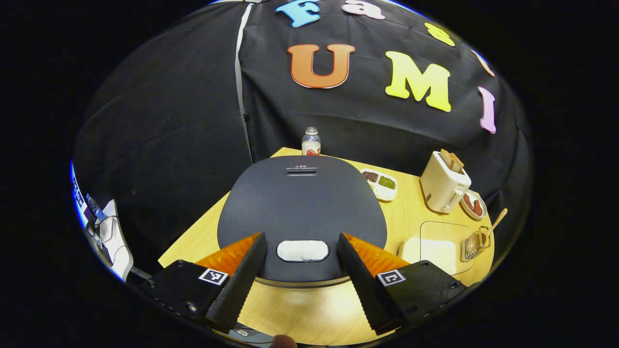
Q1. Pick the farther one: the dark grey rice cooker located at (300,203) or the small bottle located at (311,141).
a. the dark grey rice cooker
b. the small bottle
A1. b

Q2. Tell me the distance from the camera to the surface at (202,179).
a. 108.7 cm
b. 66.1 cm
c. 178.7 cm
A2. b

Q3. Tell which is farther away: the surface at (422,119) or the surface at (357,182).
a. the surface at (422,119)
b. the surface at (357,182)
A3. a

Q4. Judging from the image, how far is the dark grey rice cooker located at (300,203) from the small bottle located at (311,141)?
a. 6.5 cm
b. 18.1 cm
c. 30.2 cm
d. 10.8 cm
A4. c

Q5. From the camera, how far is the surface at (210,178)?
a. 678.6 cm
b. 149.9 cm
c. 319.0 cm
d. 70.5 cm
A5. d

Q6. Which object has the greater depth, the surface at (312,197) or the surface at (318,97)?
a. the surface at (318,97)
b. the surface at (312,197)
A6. a

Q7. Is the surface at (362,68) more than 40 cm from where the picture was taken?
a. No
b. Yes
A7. b

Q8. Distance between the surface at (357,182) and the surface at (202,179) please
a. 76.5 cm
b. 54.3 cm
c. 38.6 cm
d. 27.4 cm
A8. a

